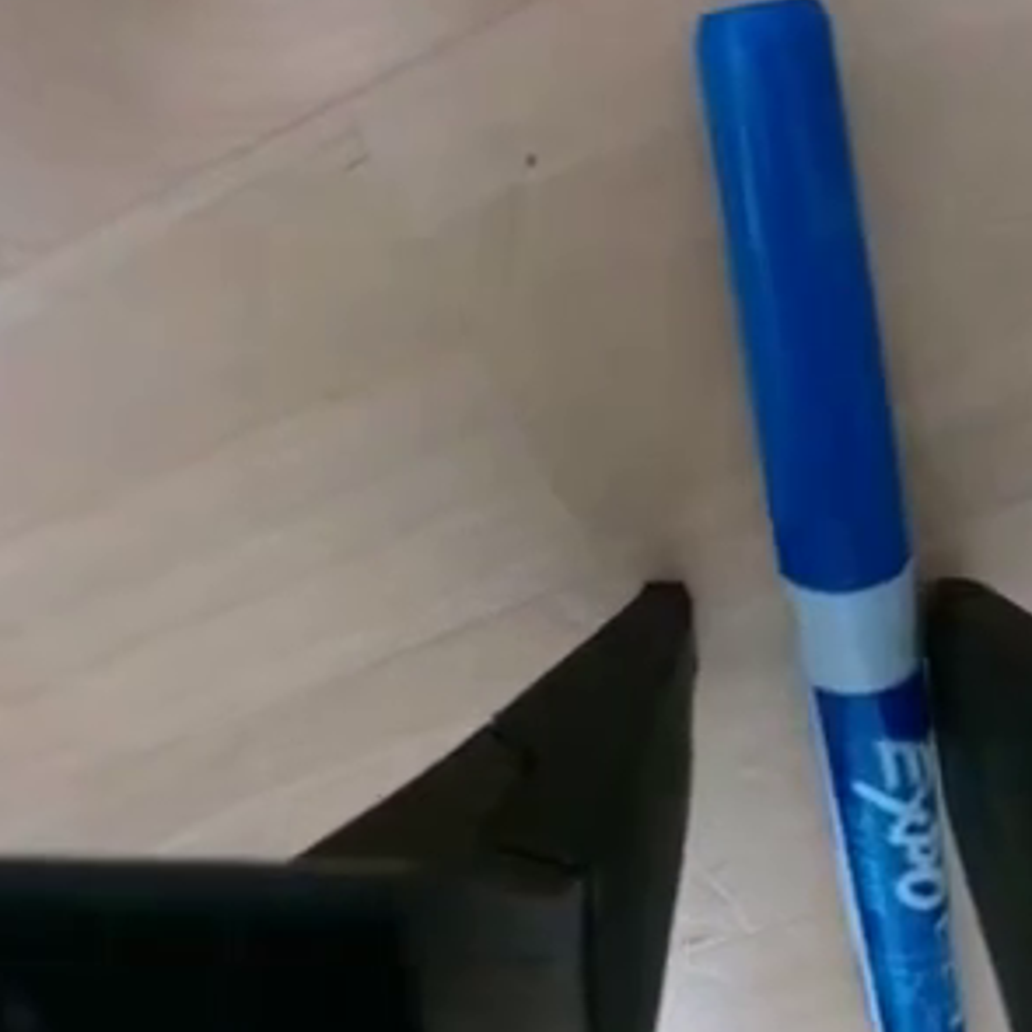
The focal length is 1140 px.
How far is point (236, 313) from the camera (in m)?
0.09
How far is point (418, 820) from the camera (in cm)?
6.1
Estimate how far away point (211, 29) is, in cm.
8.6
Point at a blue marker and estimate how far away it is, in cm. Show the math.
Position in the image: (767, 40)
Edges: (776, 536), (903, 516)
Size in pixels = √((903 - 776)² + (536 - 516)²) = 129 px
True size ≈ 1.0 cm
Depth = focal length · true size / size in pixels = 1140 · 1.0 / 129 = 8.8 cm
